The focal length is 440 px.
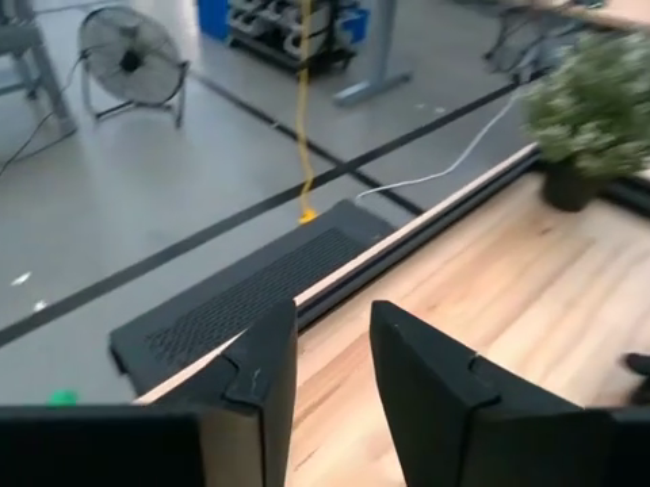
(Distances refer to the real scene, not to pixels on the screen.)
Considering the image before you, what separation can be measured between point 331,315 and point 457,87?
116.77 inches

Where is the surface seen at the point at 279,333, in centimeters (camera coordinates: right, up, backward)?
(-0.9, -1.7, -8.4)

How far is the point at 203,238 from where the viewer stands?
1780mm

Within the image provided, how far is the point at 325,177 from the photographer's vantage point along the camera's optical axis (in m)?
2.171

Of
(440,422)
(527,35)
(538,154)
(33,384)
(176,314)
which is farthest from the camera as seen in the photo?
(527,35)

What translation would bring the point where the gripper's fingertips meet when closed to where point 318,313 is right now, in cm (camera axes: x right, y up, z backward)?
(-1.0, -5.1, -33.7)

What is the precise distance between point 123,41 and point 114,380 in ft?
6.026

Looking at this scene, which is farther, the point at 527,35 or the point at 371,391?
the point at 527,35

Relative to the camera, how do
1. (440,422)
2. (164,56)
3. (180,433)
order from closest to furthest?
(180,433), (440,422), (164,56)

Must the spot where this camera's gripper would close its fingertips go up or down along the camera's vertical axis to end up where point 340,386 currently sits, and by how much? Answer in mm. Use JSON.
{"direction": "down", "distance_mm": 110}

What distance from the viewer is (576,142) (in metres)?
0.506

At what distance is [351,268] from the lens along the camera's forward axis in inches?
19.23

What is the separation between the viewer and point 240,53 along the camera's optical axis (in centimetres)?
328.9

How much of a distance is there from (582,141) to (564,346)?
0.746 feet

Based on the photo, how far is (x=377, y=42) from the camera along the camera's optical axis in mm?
2796

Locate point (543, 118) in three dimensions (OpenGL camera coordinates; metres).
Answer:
(0.259, 0.149, -0.538)

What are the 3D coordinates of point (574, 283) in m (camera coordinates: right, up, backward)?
(0.285, -0.046, -0.519)

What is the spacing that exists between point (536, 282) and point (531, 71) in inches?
128.69

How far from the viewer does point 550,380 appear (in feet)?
1.381

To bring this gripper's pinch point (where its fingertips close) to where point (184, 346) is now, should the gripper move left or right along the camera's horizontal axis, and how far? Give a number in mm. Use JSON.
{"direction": "left", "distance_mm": 202}

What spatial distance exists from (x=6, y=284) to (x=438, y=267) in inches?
64.99

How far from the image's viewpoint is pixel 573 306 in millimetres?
493

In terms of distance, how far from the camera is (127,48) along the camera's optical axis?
228.2 cm

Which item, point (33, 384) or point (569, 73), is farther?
point (33, 384)

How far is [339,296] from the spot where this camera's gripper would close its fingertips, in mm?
355

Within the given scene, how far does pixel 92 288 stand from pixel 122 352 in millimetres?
1101

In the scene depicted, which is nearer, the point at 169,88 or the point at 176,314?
the point at 176,314
